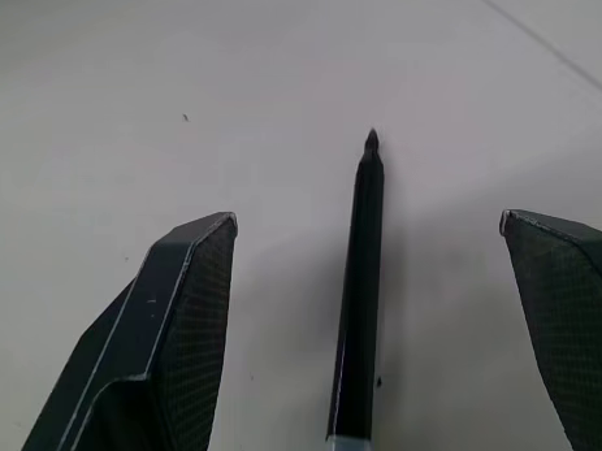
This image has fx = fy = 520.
The spot at 372,380 is how far from the camera? (in cm) Answer: about 12.3 cm
How far away does the marker at 360,285 sit from the point where this was shot? (in cm) Answer: about 13.5 cm
In this picture, how far from the camera is the spot at 532,65? (in cm) Answer: about 20.6 cm
How far is the spot at 181,337 from where the picture was taken? (in cm) Answer: about 6.7 cm
Identify the one closer to the camera: the spot at 394,436 or the spot at 587,263. Answer: the spot at 587,263
When you look at this picture and think about how far things are from the camera, which would you say is nearer, the spot at 499,7 or the spot at 125,316? Answer: the spot at 125,316
I'd like to know the distance between the spot at 181,337 and the marker at 360,285. (in cm) Answer: about 7.4 cm
